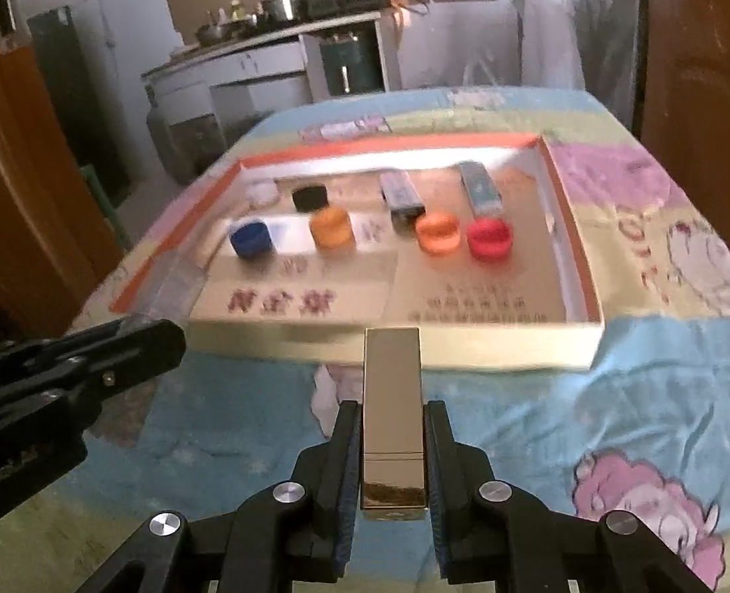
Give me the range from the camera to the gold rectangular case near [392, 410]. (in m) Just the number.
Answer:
0.112
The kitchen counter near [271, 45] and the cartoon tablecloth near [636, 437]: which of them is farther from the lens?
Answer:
kitchen counter
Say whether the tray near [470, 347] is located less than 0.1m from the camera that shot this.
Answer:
No
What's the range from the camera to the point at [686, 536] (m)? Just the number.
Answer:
0.107
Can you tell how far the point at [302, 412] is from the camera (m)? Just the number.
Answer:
0.197
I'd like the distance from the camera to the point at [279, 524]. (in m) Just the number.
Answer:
0.069
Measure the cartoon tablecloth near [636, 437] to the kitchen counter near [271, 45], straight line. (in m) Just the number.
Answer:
1.818
